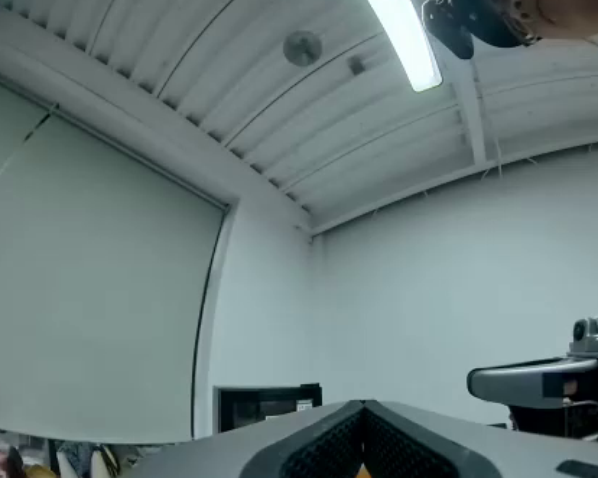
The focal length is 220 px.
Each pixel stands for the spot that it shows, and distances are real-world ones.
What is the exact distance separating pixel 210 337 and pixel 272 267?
2.677 feet

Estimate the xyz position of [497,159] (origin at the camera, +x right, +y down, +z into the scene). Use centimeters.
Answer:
(156.4, -78.2, 135.5)

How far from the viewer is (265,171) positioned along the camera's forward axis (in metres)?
2.281

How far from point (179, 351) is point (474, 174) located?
2.861m

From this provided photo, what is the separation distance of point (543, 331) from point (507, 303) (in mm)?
331

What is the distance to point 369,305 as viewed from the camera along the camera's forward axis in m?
1.788

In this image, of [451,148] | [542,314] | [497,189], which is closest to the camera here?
[542,314]

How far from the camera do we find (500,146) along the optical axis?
1360 mm

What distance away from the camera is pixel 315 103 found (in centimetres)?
165.2

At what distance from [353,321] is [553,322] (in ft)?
5.359

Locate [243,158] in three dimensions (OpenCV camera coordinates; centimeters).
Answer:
(-54.2, -77.8, 217.6)

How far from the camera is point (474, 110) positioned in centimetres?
121.7

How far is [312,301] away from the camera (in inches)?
87.76

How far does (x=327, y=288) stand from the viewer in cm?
218.6

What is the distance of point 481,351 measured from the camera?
39.83 inches

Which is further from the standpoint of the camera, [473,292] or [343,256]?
[343,256]

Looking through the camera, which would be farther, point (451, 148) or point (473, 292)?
point (451, 148)

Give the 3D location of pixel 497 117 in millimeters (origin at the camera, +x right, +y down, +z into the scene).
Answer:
(1467, -1104, 1256)

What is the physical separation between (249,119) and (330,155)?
75.1cm

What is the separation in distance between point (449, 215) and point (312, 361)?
1901 mm

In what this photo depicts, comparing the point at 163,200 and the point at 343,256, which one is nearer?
the point at 163,200

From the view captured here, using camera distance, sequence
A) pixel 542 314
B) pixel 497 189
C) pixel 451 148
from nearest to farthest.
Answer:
pixel 542 314 → pixel 497 189 → pixel 451 148

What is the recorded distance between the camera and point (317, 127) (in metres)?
1.827
